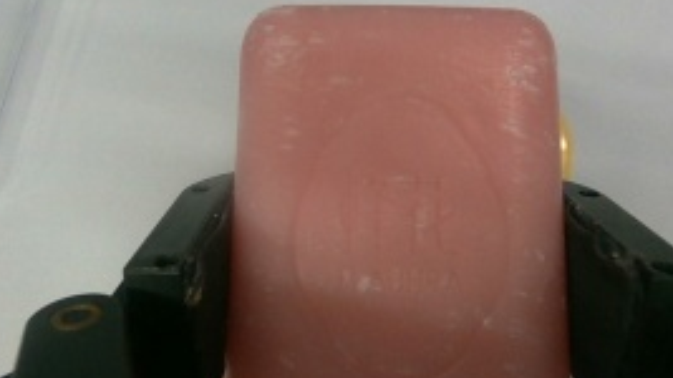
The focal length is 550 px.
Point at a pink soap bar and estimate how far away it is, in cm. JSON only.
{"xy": [396, 248], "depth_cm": 7.1}
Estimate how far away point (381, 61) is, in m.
0.074
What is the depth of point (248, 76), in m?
0.078
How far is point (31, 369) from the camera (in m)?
0.054
